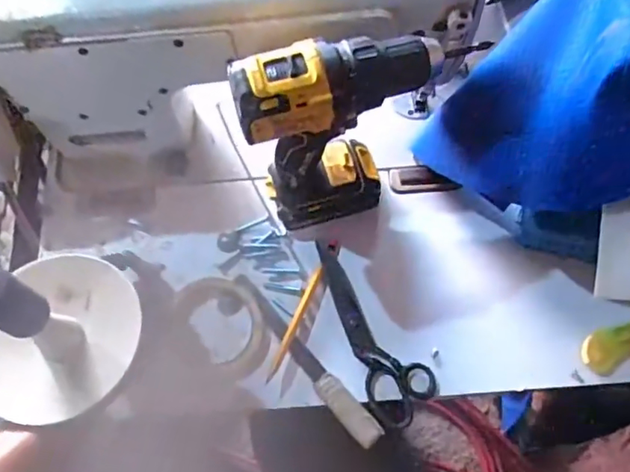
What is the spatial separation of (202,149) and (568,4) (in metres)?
0.391

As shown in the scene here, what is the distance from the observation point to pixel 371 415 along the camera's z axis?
517 mm

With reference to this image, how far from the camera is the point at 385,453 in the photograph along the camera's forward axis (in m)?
1.171

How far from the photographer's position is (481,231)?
576 mm

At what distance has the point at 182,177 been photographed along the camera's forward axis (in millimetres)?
603

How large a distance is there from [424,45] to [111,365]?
1.058 ft

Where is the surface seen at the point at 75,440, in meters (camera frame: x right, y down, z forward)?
(-0.486, 0.416, 1.116)

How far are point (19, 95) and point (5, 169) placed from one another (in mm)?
75

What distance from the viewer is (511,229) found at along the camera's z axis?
0.558 m

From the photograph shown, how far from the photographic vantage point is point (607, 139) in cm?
44.7

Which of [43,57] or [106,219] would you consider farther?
[106,219]

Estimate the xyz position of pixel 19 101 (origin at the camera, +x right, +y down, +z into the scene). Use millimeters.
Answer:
(-270, -123, 501)

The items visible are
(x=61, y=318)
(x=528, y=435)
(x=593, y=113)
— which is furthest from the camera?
(x=528, y=435)

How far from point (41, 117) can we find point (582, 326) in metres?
0.554

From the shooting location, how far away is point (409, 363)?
1.739ft

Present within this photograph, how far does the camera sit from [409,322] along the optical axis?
0.550 m

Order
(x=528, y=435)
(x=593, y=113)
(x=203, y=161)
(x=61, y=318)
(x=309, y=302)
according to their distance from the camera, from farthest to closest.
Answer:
(x=528, y=435) → (x=203, y=161) → (x=309, y=302) → (x=593, y=113) → (x=61, y=318)

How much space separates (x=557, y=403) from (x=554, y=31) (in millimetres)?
854

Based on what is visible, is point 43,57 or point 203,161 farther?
point 203,161

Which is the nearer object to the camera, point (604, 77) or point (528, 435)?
point (604, 77)

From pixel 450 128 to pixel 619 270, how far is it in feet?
0.713

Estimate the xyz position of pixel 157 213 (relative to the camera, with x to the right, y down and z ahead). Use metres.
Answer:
(-0.169, -0.024, 0.588)

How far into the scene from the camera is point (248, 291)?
55.6cm
